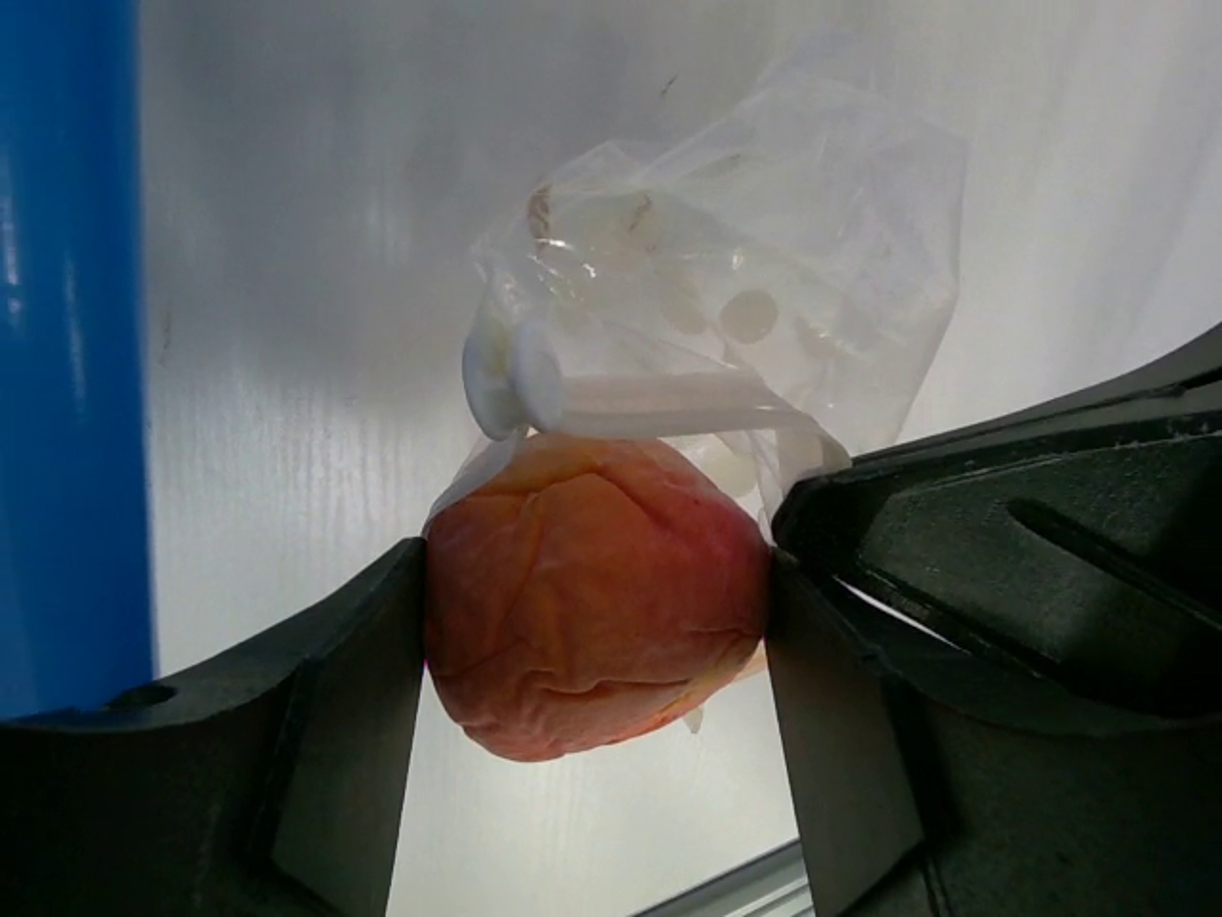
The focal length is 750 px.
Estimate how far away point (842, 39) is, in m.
0.24
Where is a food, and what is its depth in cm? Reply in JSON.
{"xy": [600, 577], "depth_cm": 11.7}
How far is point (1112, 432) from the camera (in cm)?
11.0
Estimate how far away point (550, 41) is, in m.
0.20
